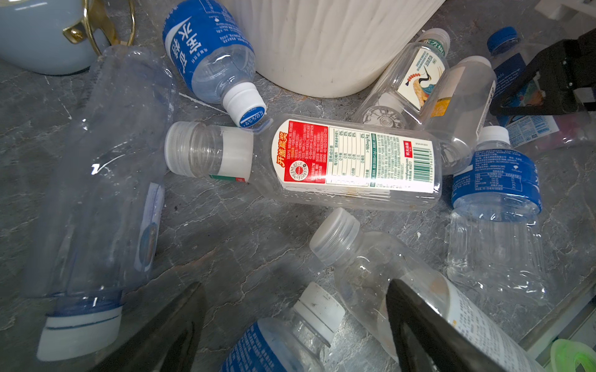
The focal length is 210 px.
To guard the blue-labelled bottle at pixel x=209, y=50 against a sideways collision with the ribbed white cap at pixel x=317, y=306, on which side of the blue-labelled bottle at pixel x=209, y=50 should a bumper go, left or right? Format: JSON
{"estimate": "right"}
In the camera image, does the blue-labelled bottle at pixel x=209, y=50 fail to be on the gripper's left? Format: JSON
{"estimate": "no"}
